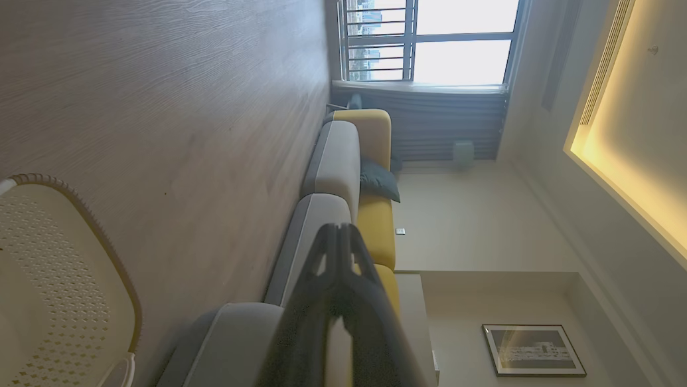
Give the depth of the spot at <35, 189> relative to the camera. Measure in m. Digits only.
0.354
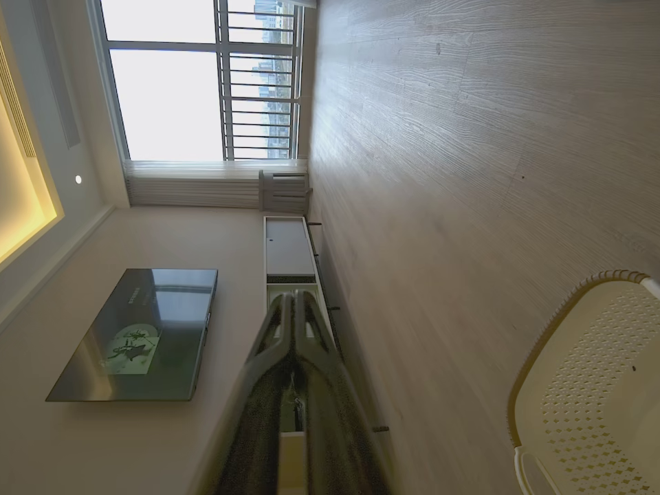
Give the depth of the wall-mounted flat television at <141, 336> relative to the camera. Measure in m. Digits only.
1.897
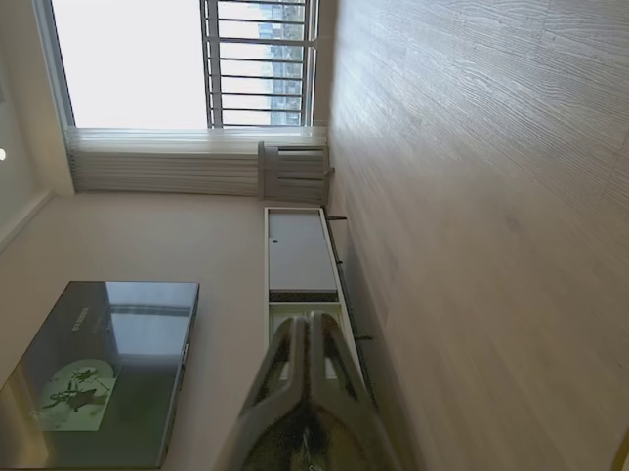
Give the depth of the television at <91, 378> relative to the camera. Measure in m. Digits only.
1.961
